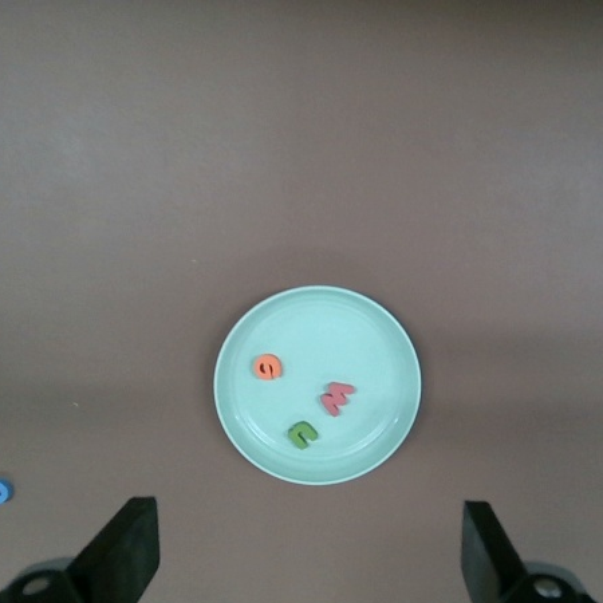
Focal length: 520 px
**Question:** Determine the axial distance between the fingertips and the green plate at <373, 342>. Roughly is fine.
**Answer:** 35 cm from the fingertips.

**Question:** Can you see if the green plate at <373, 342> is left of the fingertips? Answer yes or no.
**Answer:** No

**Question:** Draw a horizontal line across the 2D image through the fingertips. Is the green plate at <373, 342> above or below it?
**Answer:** The green plate at <373, 342> appears above the fingertips in the 2D image.

